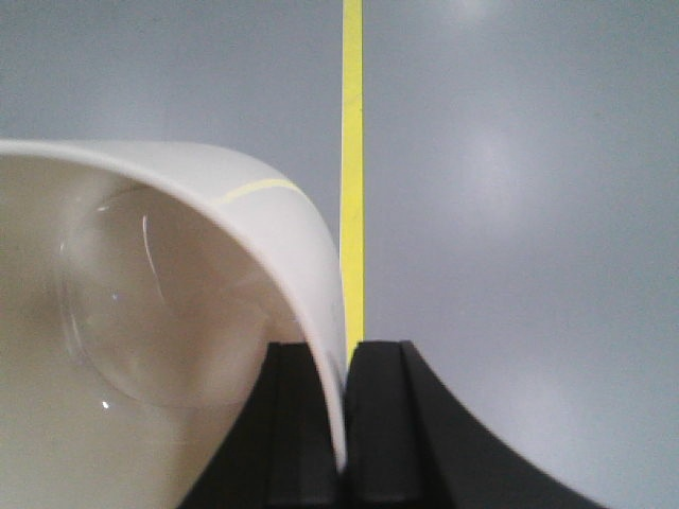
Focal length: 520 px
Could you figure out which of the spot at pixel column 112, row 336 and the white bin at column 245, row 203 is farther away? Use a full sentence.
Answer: For the spot at pixel column 112, row 336 versus the white bin at column 245, row 203, the deeper object is the spot at pixel column 112, row 336.
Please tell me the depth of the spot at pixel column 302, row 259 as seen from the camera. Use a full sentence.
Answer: Measured from the camera, the spot at pixel column 302, row 259 is 10.8 centimeters away.
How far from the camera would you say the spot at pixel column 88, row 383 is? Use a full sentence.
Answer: Along the camera's viewing axis, the spot at pixel column 88, row 383 is 18.0 centimeters out.
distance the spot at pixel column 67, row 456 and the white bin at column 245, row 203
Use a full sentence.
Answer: Measured in 3D, the distance from the spot at pixel column 67, row 456 to the white bin at column 245, row 203 is 11.8 centimeters.
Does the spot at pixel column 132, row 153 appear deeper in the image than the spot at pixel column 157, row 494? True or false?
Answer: False.
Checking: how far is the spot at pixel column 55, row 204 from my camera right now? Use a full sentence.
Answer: The distance from the camera to the spot at pixel column 55, row 204 comes out to 15.1 centimeters.
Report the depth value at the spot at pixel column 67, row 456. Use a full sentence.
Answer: Along the camera's viewing axis, the spot at pixel column 67, row 456 is 16.4 centimeters out.
